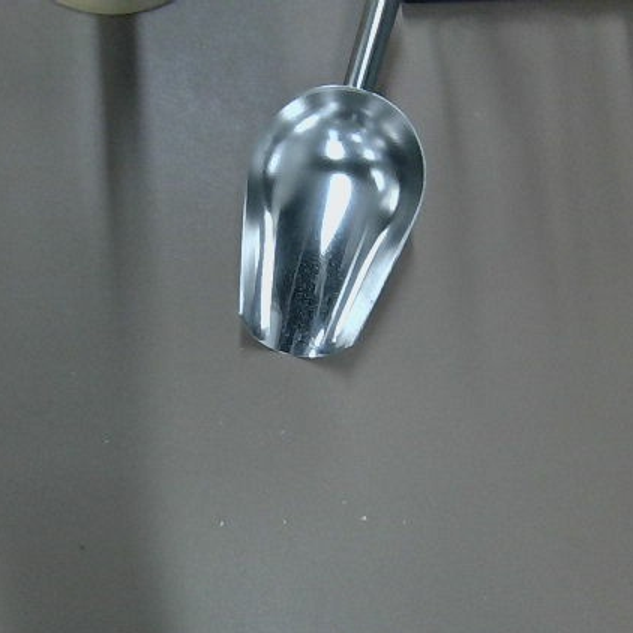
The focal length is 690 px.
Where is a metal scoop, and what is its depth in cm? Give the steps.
Location: (336, 176)
Edges: (252, 157), (420, 194)
Size in the image = sqrt((420 - 252)**2 + (194 - 157)**2) = 172 px
True size ~ 9.5 cm
Depth = focal length * true size / size in the image = 690 * 9.5 / 172 = 38.1 cm
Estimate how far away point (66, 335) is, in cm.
40.3
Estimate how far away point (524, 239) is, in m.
0.418
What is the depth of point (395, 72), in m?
0.424
